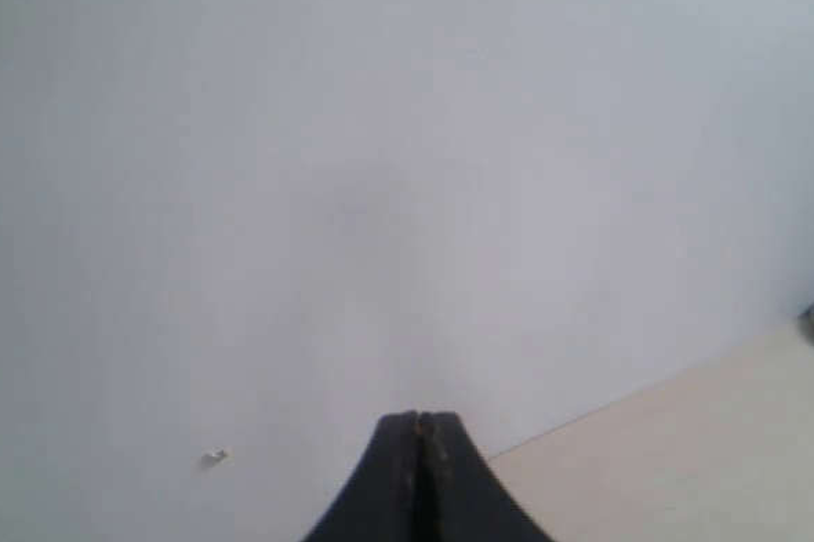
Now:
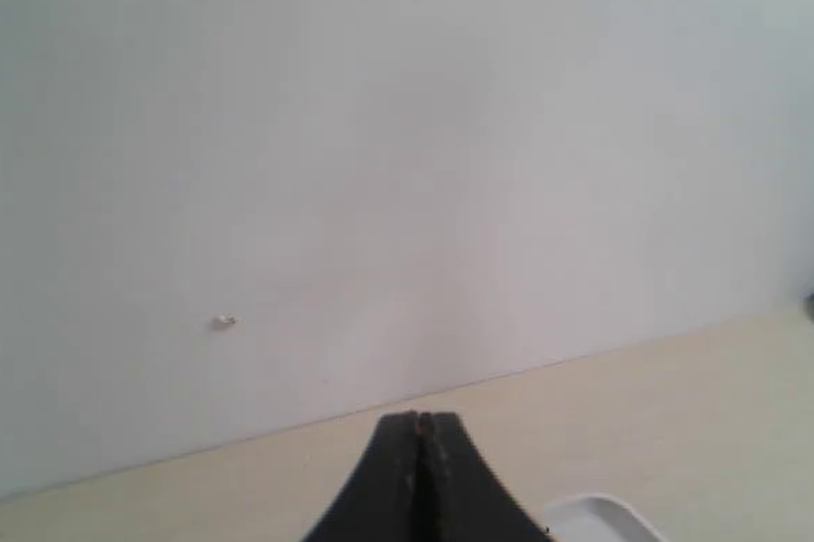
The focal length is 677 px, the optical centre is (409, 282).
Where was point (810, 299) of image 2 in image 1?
[803, 317]
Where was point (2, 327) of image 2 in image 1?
out of view
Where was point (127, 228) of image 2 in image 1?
[103, 387]
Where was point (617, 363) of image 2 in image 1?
[619, 419]
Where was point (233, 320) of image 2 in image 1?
[224, 454]
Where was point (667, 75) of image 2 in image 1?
[630, 134]
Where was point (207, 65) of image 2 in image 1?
[163, 216]
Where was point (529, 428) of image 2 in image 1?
[539, 512]
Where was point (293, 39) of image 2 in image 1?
[248, 175]
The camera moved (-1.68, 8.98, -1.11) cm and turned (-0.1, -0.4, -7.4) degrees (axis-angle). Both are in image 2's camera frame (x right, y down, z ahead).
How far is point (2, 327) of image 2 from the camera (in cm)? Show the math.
Match in image 1: out of view, so can't triangulate
Estimated depth ~ 51.7 cm
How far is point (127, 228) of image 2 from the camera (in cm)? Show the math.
Match in image 1: (103, 387)
Lens distortion: small
Without the rotation = (103, 387) rotated by (0.1, 0.4, 7.4) degrees = (98, 346)
Shift in y = 346 - 228 = 118 px
Pixels from centre = 346 - 282 = 64 px
Depth = (focal length * move down - pixels from centre * move ahead) / shift = (677 * 8.98 - 64 * (-1.11)) / 118 = (6079.46 - (-71.04)) / 118 = 6150.5 / 118 = 52.1 cm
